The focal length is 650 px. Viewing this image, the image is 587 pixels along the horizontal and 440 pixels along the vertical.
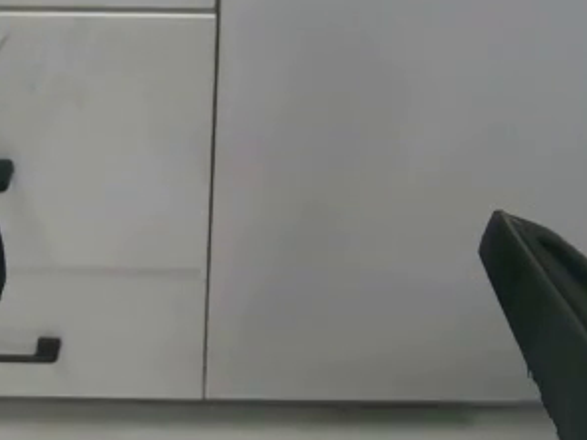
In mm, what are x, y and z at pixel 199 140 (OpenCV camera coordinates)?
(-62, -51, 414)

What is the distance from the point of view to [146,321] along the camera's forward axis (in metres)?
0.550

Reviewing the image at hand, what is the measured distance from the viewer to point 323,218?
1.575 feet

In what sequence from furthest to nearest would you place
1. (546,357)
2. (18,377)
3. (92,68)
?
1. (18,377)
2. (92,68)
3. (546,357)

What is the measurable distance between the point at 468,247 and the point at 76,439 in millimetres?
476

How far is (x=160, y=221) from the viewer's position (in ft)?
1.521

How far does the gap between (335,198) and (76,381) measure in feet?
1.083

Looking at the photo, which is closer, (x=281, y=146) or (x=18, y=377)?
(x=281, y=146)

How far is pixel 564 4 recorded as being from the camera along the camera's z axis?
380 mm

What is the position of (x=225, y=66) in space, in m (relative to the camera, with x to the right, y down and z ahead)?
(-0.041, -0.088, 0.379)

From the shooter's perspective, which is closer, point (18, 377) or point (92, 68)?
point (92, 68)

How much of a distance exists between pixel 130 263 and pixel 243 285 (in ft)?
0.309

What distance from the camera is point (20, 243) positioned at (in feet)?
1.516

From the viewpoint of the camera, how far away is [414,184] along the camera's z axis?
466 millimetres

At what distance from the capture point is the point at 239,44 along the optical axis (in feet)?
1.213

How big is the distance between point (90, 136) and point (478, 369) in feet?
1.483

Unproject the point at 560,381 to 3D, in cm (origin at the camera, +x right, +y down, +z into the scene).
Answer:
(4.1, 2.5, 10.7)

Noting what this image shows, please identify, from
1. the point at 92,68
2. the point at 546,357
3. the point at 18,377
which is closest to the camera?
the point at 546,357

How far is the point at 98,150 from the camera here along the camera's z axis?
0.410 meters

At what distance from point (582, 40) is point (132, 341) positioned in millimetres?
410

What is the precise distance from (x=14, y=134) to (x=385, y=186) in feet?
0.817

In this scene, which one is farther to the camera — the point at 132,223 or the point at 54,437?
the point at 54,437

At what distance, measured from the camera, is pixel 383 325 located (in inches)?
23.23
